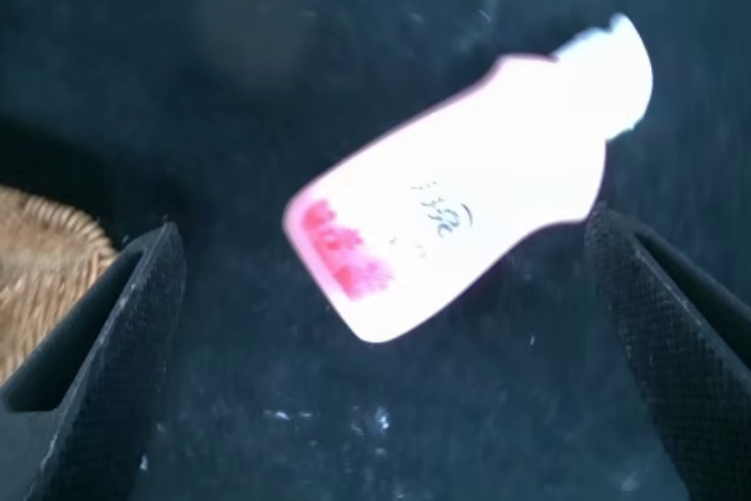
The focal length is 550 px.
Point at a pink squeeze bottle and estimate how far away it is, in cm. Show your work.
Position in the image: (405, 221)
Endpoints: (317, 284), (650, 68)
Apparent span = √((650 - 317)² + (284 - 68)²) = 397 px
Physical span ≈ 11.8 cm
Depth = focal length · physical span / apparent span = 550 · 11.8 / 397 = 16.3 cm
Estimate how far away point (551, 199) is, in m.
0.16
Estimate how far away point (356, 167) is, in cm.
16.3
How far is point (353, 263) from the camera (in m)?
0.16
